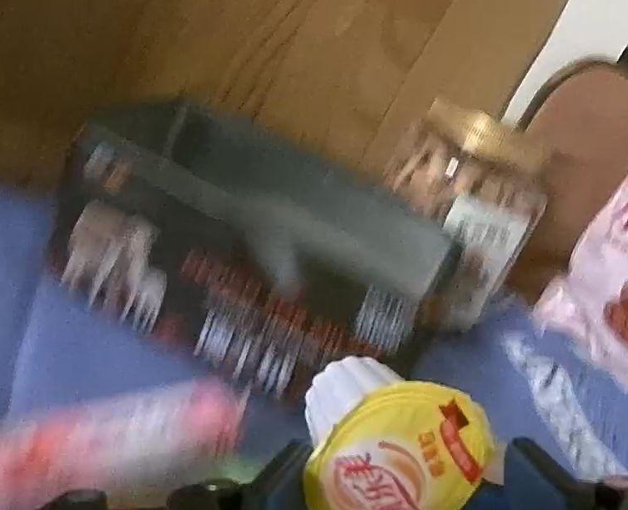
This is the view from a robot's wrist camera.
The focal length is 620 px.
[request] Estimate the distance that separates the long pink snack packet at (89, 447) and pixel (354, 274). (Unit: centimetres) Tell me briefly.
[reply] Best guess: 13.4 cm.
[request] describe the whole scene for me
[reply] A tilted, blurry view of a blue surface with an open black box and several packaged items around it. A cup with a yellow lid is at the gripper, and a clear jar with a gold lid stands by the box. There's wood grain behind and pink packaging at both sides.
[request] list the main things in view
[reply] black box, gold-lidded jar, yellow-lidded cup, pink packages, gripper
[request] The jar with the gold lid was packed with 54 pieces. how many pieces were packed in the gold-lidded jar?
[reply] 54 pieces
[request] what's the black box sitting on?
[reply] The black box is sitting on a blue surface.
